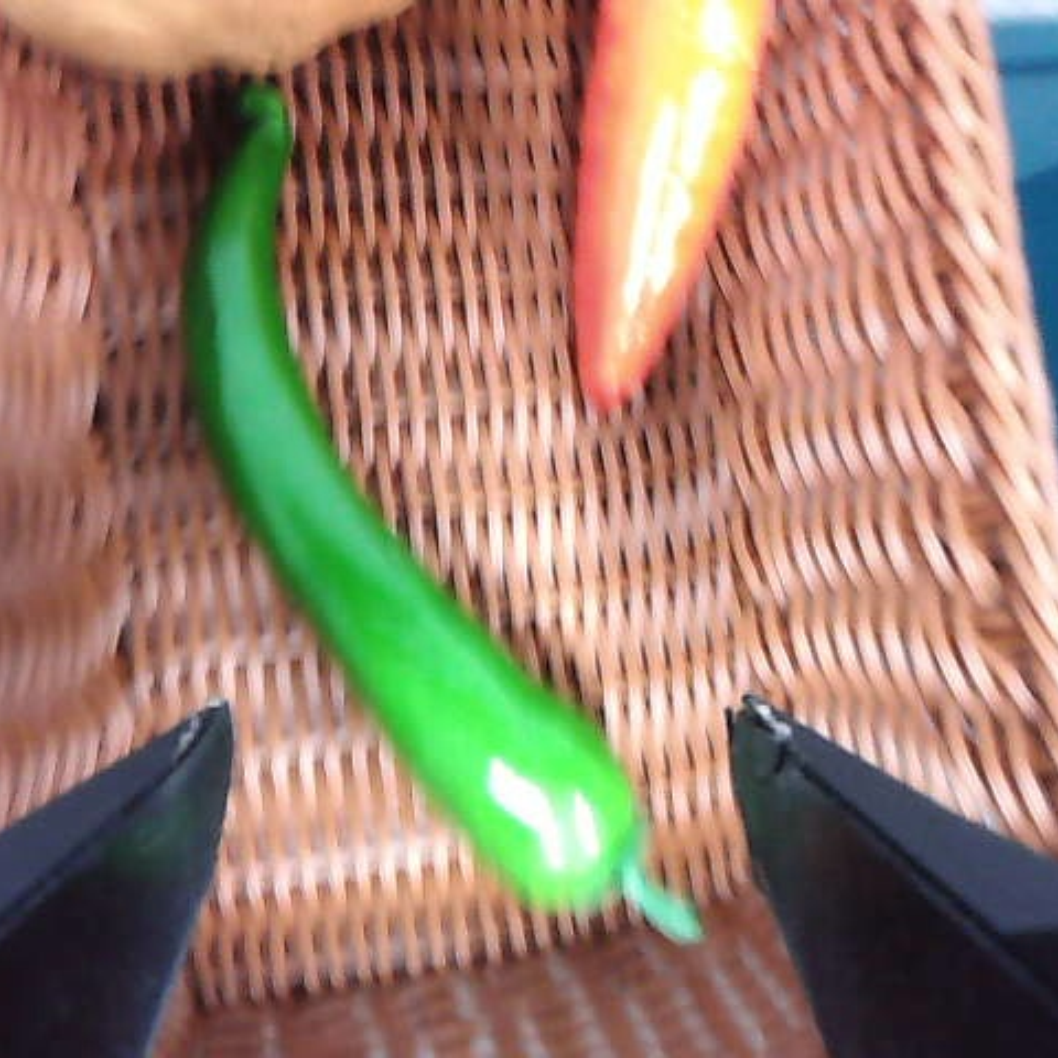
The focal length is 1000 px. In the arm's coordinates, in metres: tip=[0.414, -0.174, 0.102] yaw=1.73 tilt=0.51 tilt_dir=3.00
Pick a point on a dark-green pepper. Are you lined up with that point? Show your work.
Dark-green pepper: at (510, 761)
Spot straight below the gripper: (446, 713)
Error right in the image ≈ 0.011 m
Error up in the image ≈ -0.009 m
Image right, in the arm's axes = (cos(yaw), sin(yaw)) = (cos(1.73), sin(1.73)) = (-0.159, 0.987)
Image up, in the arm's axes = (-sin(yaw), cos(yaw)) = (-0.987, -0.159)
Move = error right × image right + error up × image up = 0.011 × (-0.159, 0.987) + (-0.009) × (-0.987, -0.159) = (0.007, 0.012) m
Goal = tip + move = (0.414, -0.174) + (0.007, 0.012) = (0.421, -0.162) m
Length of the move = √(0.007² + 0.012²) = 0.014 m
Lined up (within 0.02 m)? 0.014 < 0.02, so yes
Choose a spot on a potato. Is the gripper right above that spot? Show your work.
Potato: at (128, 34)
Spot straight below the gripper: (446, 713)
Error right in the image ≈ -0.058 m
Error up in the image ≈ 0.125 m
Image right, in the arm's axes = (cos(yaw), sin(yaw)) = (cos(1.73), sin(1.73)) = (-0.159, 0.987)
Image up, in the arm's axes = (-sin(yaw), cos(yaw)) = (-0.987, -0.159)
Move = error right × image right + error up × image up = -0.058 × (-0.159, 0.987) + 0.125 × (-0.987, -0.159) = (-0.114, -0.077) m
Goal = tip + move = (0.414, -0.174) + (-0.114, -0.077) = (0.300, -0.251) m
Length of the move = √((-0.114)² + (-0.077)²) = 0.138 m
Lined up (within 0.02 m)? 0.138 ≥ 0.02, so no
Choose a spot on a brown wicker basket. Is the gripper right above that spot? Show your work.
Brown wicker basket: at (825, 523)
Spot straight below the gripper: (446, 713)
Error right in the image ≈ 0.082 m
Error up in the image ≈ 0.036 m
Image right, in the arm's axes = (cos(yaw), sin(yaw)) = (cos(1.73), sin(1.73)) = (-0.159, 0.987)
Image up, in the arm's axes = (-sin(yaw), cos(yaw)) = (-0.987, -0.159)
Move = error right × image right + error up × image up = 0.082 × (-0.159, 0.987) + 0.036 × (-0.987, -0.159) = (-0.049, 0.075) m
Goal = tip + move = (0.414, -0.174) + (-0.049, 0.075) = (0.365, -0.099) m
Length of the move = √((-0.049)² + 0.075²) = 0.090 m
Lined up (within 0.02 m)? 0.090 ≥ 0.02, so no
